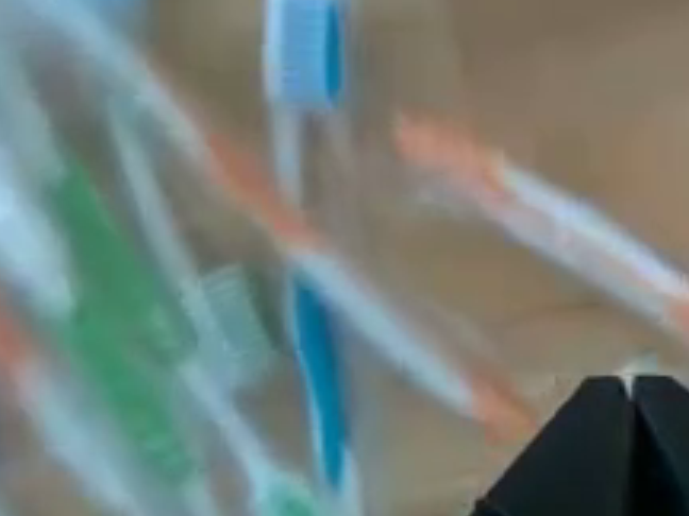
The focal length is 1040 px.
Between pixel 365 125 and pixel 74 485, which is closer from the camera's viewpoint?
pixel 365 125

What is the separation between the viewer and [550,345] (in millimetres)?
250

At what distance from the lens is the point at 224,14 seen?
0.24 meters

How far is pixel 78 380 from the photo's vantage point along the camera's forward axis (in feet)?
0.85

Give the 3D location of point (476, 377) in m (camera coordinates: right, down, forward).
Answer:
(0.033, 0.029, 0.253)

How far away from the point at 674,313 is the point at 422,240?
6.2cm

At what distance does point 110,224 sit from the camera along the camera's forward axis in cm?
24.9

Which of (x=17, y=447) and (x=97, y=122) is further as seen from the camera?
(x=17, y=447)

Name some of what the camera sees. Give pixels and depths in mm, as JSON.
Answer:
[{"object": "orange toothbrush", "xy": [588, 246], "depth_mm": 235}]

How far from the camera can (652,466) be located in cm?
8.7

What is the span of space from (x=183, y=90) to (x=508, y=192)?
7.8cm

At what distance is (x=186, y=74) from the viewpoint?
249mm

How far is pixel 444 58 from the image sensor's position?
0.23 meters

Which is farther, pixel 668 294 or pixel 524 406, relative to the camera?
pixel 524 406

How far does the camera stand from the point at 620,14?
22.3 centimetres

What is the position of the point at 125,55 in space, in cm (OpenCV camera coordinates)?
(-4.4, -4.2, 22.8)

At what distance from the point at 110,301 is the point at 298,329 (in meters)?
0.04

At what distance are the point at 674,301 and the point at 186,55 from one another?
126 millimetres
